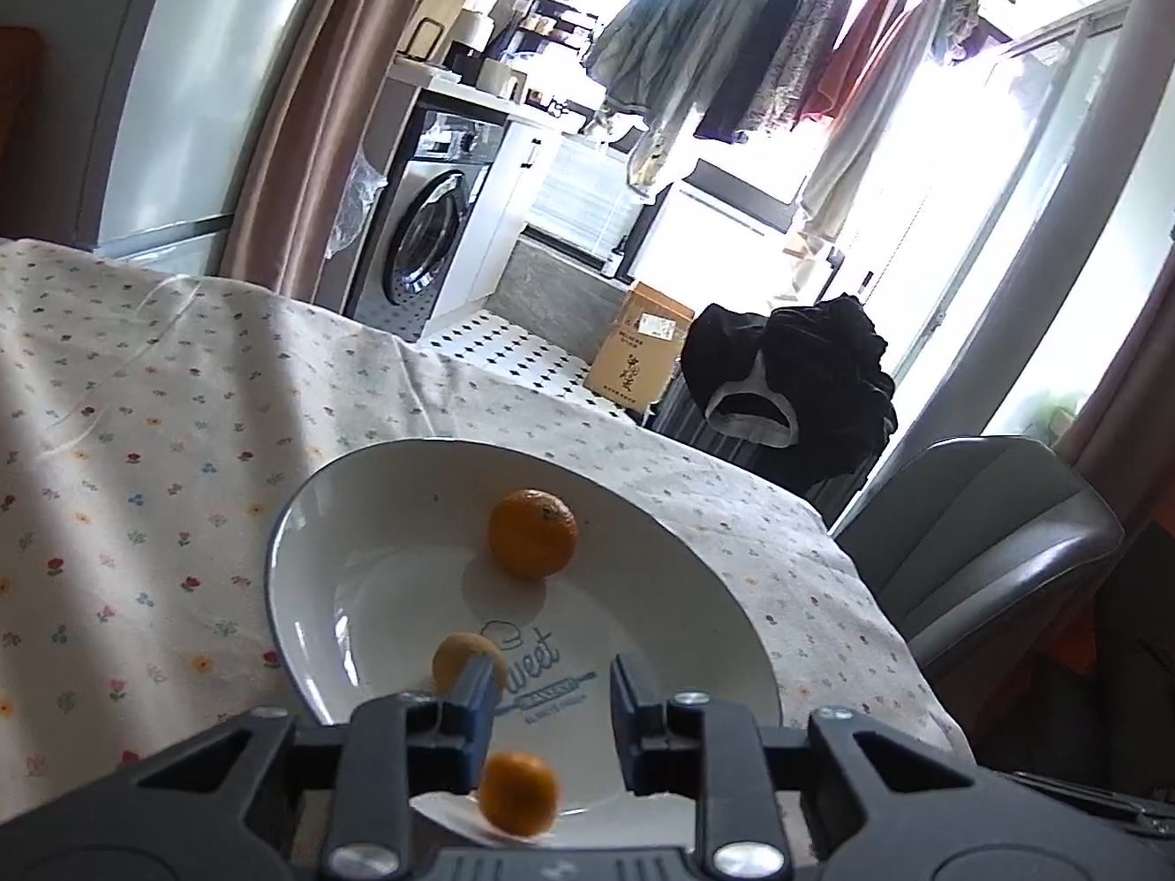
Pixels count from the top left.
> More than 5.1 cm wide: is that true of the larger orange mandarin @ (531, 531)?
no
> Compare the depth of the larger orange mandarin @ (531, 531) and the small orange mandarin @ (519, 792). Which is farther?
larger orange mandarin
